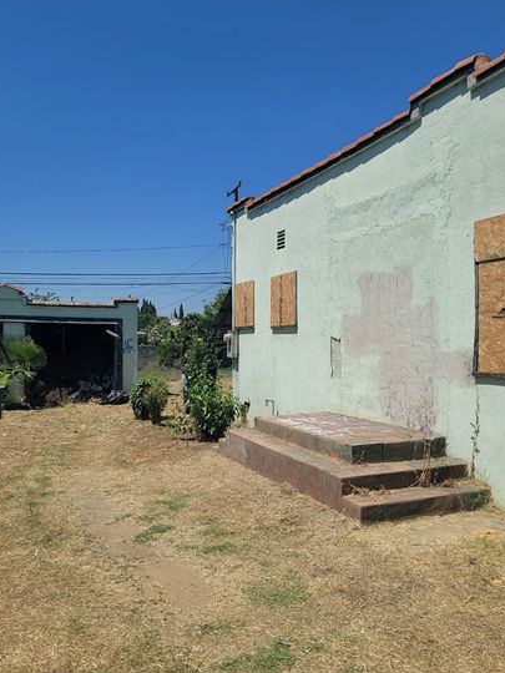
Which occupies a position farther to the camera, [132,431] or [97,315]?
[97,315]

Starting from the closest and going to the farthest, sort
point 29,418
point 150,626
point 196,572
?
point 150,626, point 196,572, point 29,418

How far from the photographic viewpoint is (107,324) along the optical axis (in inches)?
791

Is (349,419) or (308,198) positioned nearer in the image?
(349,419)

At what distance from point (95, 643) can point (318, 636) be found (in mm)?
1264

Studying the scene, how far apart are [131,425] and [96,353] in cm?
891

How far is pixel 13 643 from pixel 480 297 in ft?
16.0

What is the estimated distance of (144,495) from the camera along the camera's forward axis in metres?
6.96

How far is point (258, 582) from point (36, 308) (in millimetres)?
16983

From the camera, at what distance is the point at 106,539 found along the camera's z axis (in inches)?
211

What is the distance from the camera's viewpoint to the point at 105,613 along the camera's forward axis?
3.75 metres

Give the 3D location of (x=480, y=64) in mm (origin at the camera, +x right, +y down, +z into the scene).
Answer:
(2318, -2768, 5797)

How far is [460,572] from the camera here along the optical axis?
411cm

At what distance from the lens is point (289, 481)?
6644 mm

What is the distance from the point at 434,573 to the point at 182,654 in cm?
191

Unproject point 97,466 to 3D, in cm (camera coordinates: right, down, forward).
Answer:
(-237, 200, 904)

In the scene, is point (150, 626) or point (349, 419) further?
point (349, 419)

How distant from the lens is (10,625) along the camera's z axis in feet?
12.1

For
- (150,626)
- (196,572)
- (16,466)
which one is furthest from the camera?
(16,466)

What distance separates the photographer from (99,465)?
9146 mm

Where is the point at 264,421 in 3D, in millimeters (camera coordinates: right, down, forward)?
(184, 1239, 8474)

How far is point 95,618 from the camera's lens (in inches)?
145

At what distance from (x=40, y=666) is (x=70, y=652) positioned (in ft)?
0.56
